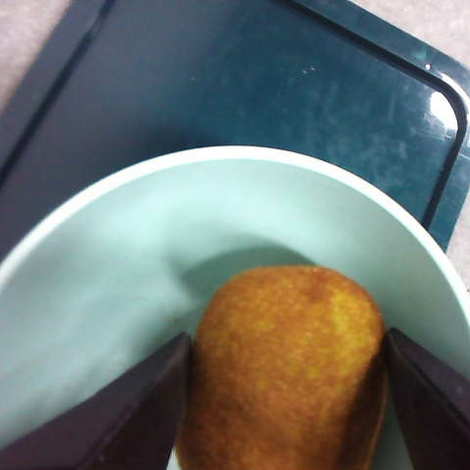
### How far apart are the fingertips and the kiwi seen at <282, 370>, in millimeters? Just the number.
22

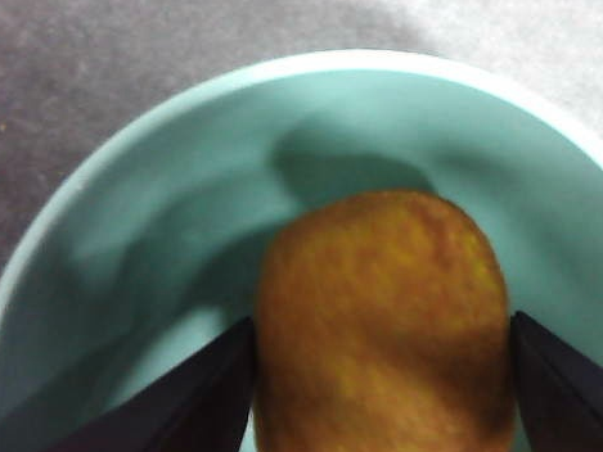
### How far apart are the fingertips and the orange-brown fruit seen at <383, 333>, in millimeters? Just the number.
24

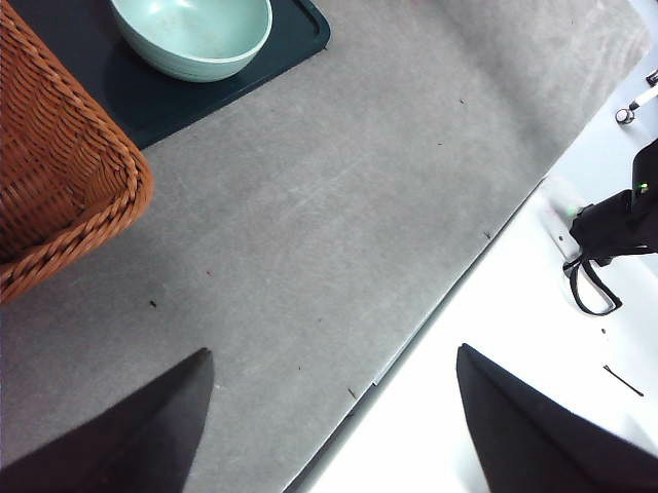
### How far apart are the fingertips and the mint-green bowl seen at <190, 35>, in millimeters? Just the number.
374

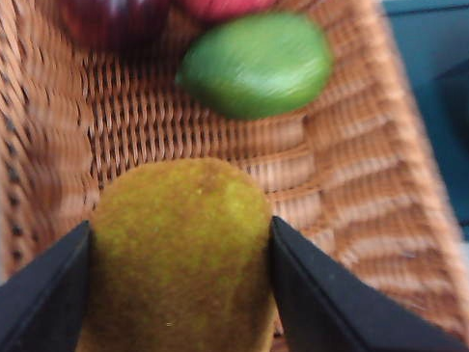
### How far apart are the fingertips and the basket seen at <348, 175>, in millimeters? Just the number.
142

